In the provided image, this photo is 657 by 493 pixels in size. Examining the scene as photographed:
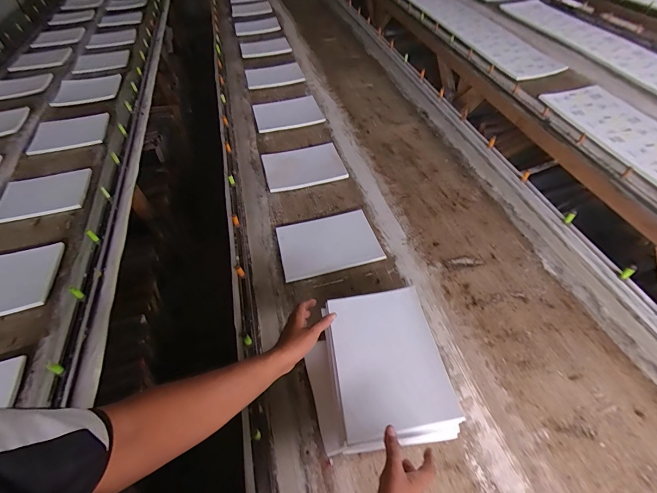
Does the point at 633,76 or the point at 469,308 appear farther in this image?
the point at 633,76

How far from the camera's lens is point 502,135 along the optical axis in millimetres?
1725

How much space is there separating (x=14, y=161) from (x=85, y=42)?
0.854 meters

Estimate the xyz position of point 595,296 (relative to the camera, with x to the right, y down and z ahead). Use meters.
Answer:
(0.629, 0.118, 0.770)

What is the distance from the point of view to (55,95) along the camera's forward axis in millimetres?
1295

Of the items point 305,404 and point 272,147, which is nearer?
point 305,404

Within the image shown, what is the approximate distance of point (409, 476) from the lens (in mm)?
467

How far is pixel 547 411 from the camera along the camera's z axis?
63.1 centimetres

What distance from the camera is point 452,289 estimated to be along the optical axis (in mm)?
819

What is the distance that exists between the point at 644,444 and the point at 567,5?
2.320 meters

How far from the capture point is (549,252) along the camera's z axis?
862 millimetres

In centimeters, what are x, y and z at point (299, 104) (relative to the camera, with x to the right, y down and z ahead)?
(-12.1, -58.9, 136.1)

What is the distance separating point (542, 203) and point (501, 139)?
3.068ft

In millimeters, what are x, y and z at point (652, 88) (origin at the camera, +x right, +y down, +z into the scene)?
(1323, -643, 1338)

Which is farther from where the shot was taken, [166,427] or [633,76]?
[633,76]

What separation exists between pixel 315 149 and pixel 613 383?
102.7cm

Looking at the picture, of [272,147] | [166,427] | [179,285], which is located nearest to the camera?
[166,427]

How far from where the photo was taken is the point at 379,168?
1109mm

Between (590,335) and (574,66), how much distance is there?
139.6cm

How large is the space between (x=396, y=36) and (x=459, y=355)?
8.222 ft

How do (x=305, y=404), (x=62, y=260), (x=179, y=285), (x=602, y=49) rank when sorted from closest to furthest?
(x=305, y=404)
(x=62, y=260)
(x=179, y=285)
(x=602, y=49)

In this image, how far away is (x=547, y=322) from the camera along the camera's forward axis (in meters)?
0.737

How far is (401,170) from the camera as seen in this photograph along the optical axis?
43.53 inches
